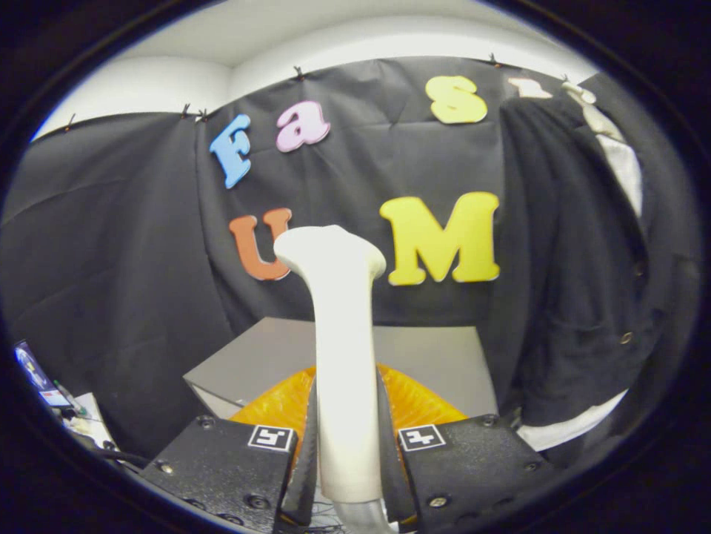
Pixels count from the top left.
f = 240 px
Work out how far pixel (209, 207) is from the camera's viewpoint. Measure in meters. 0.912 meters from the camera.
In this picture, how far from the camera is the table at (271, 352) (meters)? That's 0.433 meters.
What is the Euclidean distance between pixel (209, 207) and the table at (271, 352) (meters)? My estimate is 0.863 meters.
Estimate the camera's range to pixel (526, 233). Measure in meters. Looks like 0.241 meters.
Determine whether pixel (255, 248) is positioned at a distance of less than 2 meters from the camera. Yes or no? Yes
